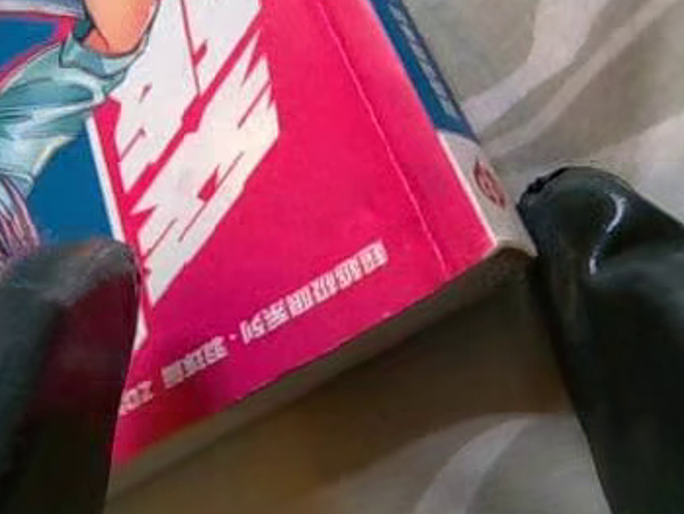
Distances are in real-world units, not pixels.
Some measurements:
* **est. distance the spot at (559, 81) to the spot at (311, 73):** 3.2 cm
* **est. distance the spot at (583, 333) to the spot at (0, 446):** 5.9 cm
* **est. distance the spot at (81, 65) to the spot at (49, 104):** 0.9 cm
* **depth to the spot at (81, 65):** 13.2 cm
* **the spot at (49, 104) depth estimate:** 13.4 cm
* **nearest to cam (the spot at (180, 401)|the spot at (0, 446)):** The spot at (0, 446)
